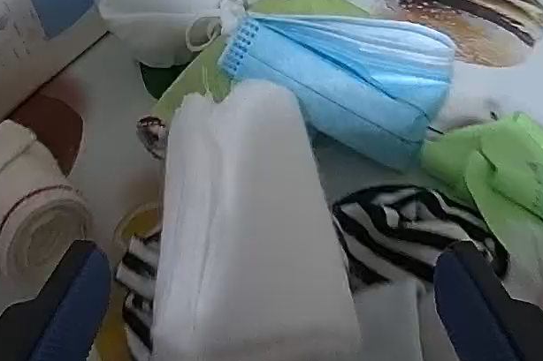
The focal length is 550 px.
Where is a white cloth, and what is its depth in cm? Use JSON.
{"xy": [253, 284], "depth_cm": 12.4}
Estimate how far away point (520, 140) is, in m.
0.19
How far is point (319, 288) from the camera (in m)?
0.12
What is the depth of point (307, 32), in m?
0.20
